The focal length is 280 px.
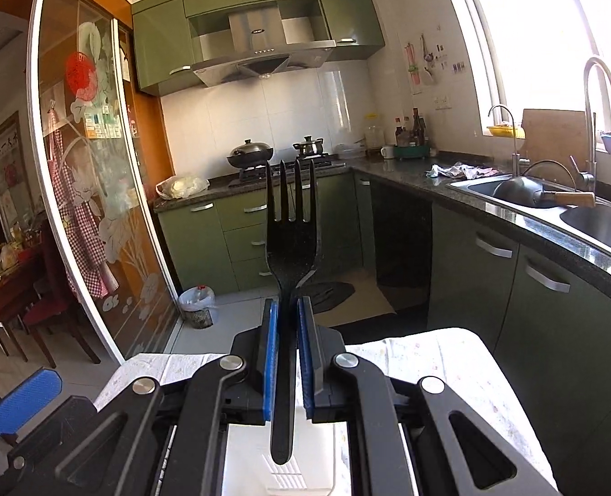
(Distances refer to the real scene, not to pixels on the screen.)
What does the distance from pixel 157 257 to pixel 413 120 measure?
1.867m

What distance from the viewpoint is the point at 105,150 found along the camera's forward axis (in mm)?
1099

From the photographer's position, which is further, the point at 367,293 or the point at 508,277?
the point at 367,293

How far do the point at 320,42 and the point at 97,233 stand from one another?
5.487 feet

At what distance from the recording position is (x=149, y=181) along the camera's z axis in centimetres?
158.5

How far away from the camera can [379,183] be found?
127.4 cm

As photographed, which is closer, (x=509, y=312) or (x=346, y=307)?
(x=509, y=312)

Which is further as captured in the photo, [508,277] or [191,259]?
[191,259]

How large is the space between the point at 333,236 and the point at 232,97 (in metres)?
1.314

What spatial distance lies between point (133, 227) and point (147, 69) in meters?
1.125

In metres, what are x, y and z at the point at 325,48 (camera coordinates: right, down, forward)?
(0.159, -1.279, 1.459)

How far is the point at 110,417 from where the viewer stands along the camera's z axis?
48 millimetres

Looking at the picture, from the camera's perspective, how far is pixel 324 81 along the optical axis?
1950 millimetres

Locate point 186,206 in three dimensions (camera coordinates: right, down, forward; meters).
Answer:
(-0.733, -0.256, 1.604)

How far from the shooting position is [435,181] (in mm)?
940

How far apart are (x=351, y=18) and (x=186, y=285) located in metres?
2.235

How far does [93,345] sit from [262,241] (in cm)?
148.5

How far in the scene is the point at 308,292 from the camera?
1.877m

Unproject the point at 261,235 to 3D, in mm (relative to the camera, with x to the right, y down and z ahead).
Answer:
(-277, -79, 1755)

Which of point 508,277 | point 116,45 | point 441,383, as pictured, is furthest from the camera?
point 116,45

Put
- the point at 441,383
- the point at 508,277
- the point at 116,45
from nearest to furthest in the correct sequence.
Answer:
the point at 441,383 < the point at 508,277 < the point at 116,45

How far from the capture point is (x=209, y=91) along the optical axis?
72.51 inches

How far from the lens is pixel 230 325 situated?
167.4 centimetres
